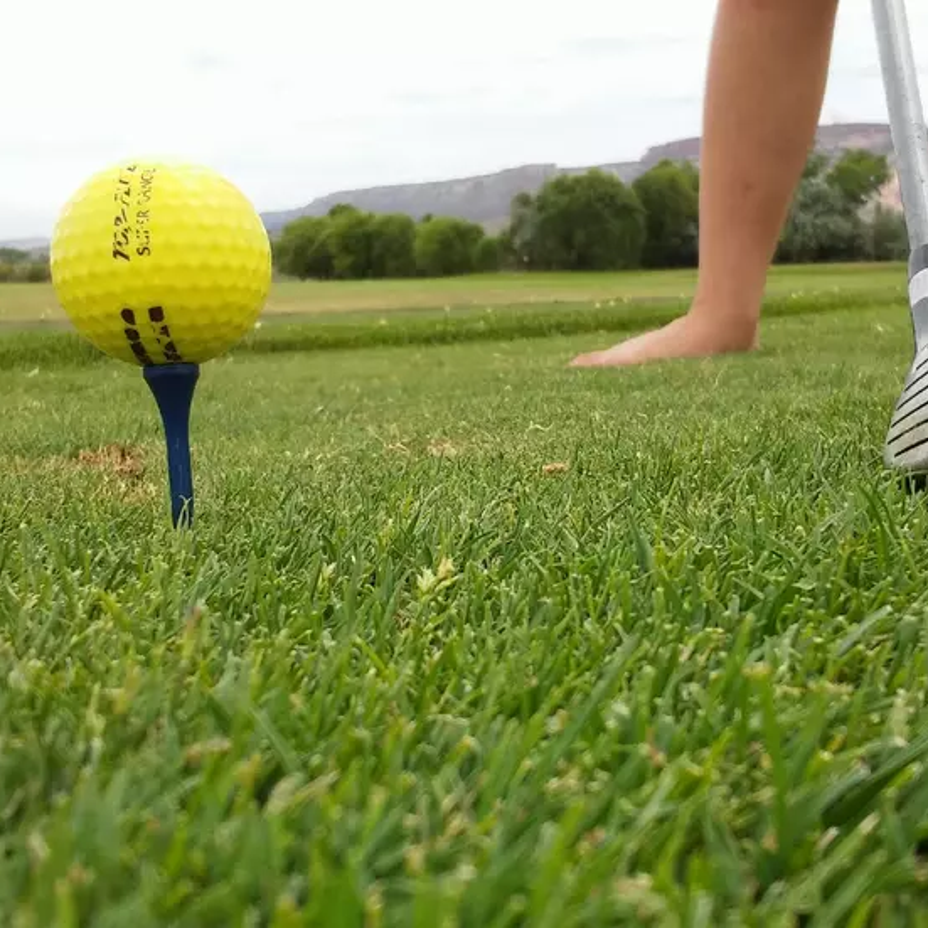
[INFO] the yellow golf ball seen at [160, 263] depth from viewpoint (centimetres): 26.7
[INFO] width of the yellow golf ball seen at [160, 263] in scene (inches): 1.7
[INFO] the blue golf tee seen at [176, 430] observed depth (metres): 0.276
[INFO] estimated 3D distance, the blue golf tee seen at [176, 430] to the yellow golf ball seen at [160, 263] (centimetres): 3.2
